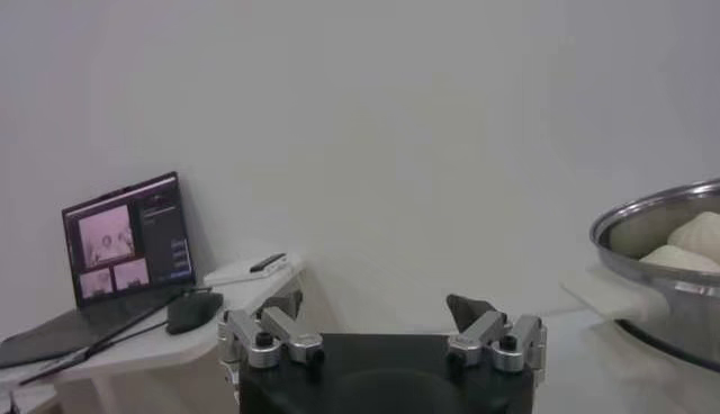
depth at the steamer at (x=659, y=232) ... 43 cm
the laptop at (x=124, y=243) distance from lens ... 86 cm
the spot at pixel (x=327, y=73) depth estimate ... 71 cm
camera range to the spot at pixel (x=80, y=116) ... 88 cm
